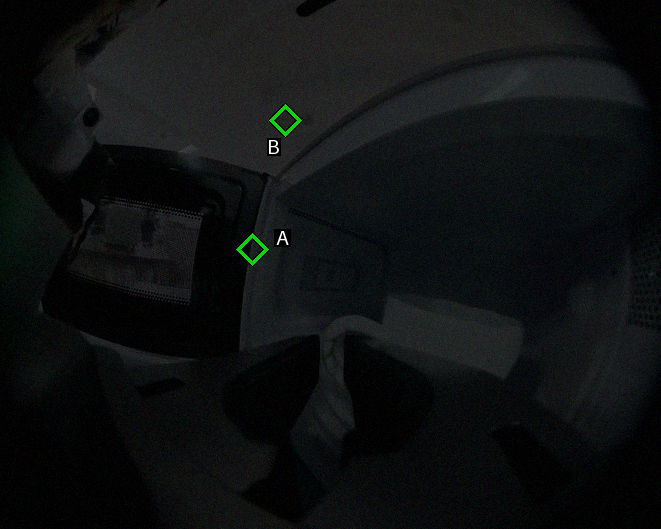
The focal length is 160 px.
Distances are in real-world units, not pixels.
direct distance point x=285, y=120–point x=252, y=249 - 376cm
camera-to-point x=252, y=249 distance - 17cm
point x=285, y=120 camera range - 246cm
